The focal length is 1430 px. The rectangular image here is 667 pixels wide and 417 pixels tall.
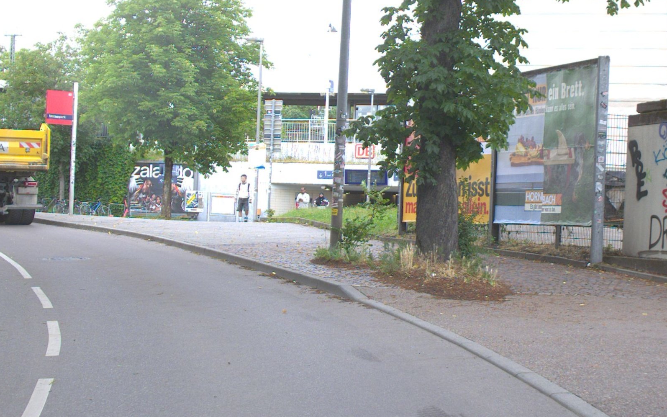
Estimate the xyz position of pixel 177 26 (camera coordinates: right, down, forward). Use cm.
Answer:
(-586, -678, 5394)

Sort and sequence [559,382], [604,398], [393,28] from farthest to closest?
[393,28] → [559,382] → [604,398]

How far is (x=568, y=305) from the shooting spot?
17.1 meters

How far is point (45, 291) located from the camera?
19405 mm

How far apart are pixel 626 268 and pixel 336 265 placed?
4.43 m

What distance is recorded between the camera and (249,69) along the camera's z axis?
59.2 meters

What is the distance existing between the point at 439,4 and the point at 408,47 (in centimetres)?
137

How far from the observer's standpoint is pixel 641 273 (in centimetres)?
2100

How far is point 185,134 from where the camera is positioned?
180 feet

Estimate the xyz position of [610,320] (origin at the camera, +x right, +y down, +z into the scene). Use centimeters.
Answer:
(300, 120, 1553)

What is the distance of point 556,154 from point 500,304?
7.44 m

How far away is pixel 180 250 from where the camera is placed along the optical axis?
28298mm

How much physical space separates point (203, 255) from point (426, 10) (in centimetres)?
830

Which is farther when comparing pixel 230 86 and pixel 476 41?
pixel 230 86

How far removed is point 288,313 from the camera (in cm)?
1641

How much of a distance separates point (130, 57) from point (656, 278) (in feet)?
117

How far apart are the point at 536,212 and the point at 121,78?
30481mm

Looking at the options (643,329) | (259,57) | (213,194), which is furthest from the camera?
(213,194)

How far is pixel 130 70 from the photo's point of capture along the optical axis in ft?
174

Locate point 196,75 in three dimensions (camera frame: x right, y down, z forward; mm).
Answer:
(-5140, -4945, 53675)

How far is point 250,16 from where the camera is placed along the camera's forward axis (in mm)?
56389

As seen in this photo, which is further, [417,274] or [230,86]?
[230,86]

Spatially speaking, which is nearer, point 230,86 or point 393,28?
point 393,28
